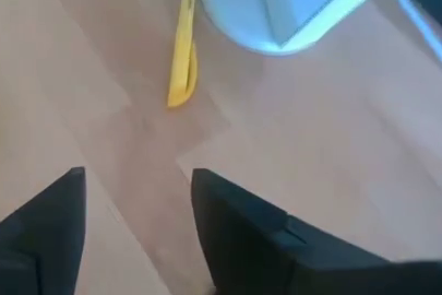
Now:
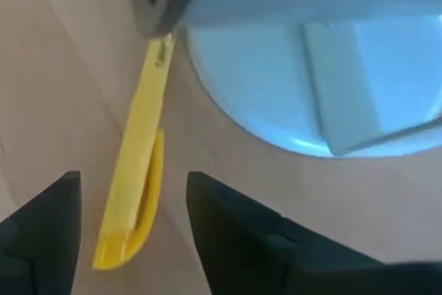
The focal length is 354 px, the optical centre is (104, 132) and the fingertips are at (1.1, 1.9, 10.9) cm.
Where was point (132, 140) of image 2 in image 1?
[180, 43]
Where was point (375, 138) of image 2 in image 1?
[297, 28]
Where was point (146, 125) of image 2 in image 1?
[186, 37]
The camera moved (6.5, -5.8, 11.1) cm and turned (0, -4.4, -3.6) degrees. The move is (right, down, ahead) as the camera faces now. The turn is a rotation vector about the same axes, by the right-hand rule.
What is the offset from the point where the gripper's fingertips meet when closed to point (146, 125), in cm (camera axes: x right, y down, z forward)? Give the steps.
Same point in image 1: (186, 37)
Lens distortion: small
With the camera's turn undone = (186, 37) rotated by (0, 4.4, 3.6) degrees = (221, 41)
Shift in y = 41 - 125 = -84 px
Pixels from centre = 41 - 132 = -91 px
Depth = (focal length · move down - pixels from centre · move ahead) / shift = (354 · (-5.8) - (-91) · 11.1) / (-84) = (-2053.2 - (-1010.1)) / (-84) = -1043.1 / (-84) = 12.4 cm
Right of the camera = (x - centre x) · depth / focal length = (146 - 104) · 12.4 / 354 = 1.5 cm
Down from the camera = (y - centre y) · depth / focal length = (125 - 132) · 12.4 / 354 = -0.2 cm
Offset = (right, down, depth) - fingertips = (1.5, -0.2, 12.4) - (1.1, 1.9, 10.9) = (0.4, -2.1, 1.5) cm
If I closed now, would that point be between the fingertips? no
